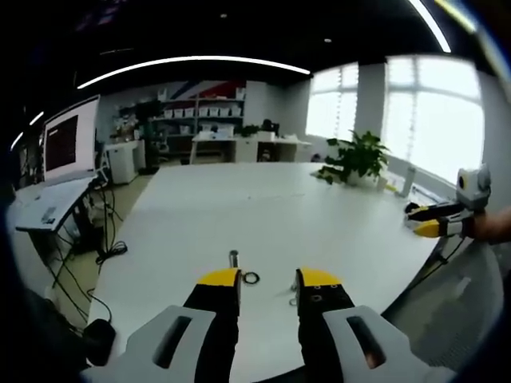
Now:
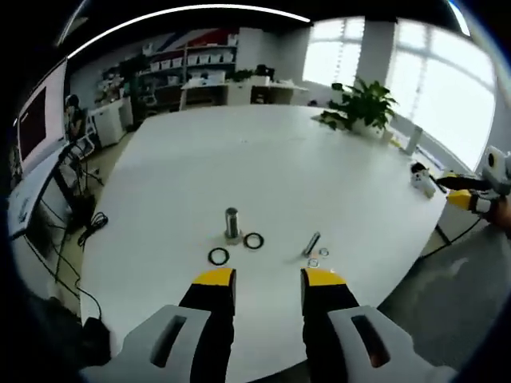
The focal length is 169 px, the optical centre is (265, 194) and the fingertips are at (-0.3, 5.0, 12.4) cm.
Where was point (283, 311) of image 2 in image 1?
[278, 336]
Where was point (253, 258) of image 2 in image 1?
[250, 292]
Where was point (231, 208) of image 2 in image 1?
[233, 250]
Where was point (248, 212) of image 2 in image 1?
[248, 254]
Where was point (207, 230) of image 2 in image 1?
[213, 267]
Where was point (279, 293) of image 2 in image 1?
[274, 322]
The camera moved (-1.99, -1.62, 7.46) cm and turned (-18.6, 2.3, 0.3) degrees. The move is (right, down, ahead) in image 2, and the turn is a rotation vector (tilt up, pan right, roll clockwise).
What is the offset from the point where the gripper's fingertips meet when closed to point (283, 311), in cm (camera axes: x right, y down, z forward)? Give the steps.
In image 1: (278, 336)
Lens distortion: too large to triangulate
Estimated depth: about 19.5 cm
Right of the camera: about 2.4 cm
Down from the camera: about 16.4 cm
Offset = (right, down, depth) - fingertips = (2.4, 16.4, 19.5) - (-0.3, 5.0, 12.4) = (2.7, 11.4, 7.1) cm
Is that point where the fingertips would close? no
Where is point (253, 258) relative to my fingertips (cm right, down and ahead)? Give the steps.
In image 1: (250, 292)
Lens distortion: too large to triangulate
Estimated depth: about 25.7 cm
Right of the camera: about -2.0 cm
Down from the camera: about 10.4 cm
Offset = (right, down, depth) - fingertips = (-2.0, 10.4, 25.7) - (-0.3, 5.0, 12.4) = (-1.7, 5.4, 13.3) cm
Is that point where the fingertips would close? no
